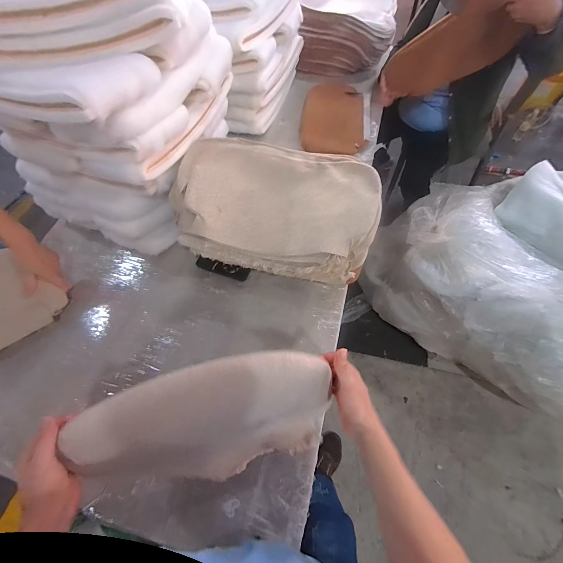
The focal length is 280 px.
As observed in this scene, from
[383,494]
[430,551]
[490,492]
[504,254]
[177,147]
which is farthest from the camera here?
[490,492]

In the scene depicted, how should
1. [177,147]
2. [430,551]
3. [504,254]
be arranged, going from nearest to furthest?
[430,551]
[177,147]
[504,254]

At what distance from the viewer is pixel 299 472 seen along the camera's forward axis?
1.920 ft

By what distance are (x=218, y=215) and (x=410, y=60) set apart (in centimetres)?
96.2

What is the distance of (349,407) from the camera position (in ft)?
1.457

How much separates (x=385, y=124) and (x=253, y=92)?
45.61 inches

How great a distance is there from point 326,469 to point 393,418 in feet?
1.243

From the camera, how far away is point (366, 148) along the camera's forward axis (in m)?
0.999

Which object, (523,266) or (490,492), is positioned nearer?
(523,266)

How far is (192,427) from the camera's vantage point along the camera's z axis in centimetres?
45.7

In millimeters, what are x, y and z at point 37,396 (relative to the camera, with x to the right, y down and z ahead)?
(-592, 279, 681)

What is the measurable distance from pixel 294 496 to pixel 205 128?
903 millimetres

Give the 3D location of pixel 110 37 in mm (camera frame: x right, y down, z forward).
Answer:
(-324, -462, 532)

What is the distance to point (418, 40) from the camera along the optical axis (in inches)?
38.50

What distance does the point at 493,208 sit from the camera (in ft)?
4.273

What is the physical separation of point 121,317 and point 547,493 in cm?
168.4

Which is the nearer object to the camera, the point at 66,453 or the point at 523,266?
the point at 66,453

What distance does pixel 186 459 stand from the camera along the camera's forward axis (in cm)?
49.2

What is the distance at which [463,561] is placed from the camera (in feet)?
1.093

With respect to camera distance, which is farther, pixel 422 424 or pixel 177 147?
pixel 422 424

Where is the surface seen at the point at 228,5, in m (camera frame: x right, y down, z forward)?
(-0.163, -0.846, 0.862)

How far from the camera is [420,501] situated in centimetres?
37.6

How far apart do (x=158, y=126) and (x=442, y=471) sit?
5.043 ft
